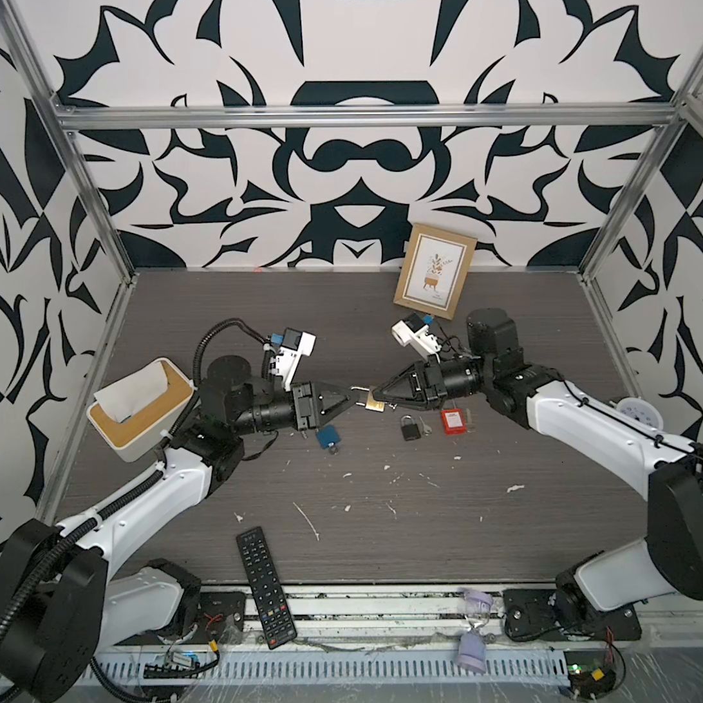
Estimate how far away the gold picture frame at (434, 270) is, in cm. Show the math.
Opposite edges: (401, 262), (467, 279)
Actual span ≈ 15.1 cm
Apparent span = √((467 - 401)² + (279 - 262)²) = 68 px
Focal length ≈ 490 px
Distance = focal length × actual span / apparent span = 490 × 15.1 / 68 = 108.8 cm
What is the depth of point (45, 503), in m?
0.92
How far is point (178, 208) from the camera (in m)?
1.14
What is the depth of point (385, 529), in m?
0.85
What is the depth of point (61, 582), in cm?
41.2
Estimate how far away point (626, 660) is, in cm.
71.3
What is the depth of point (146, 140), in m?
1.01
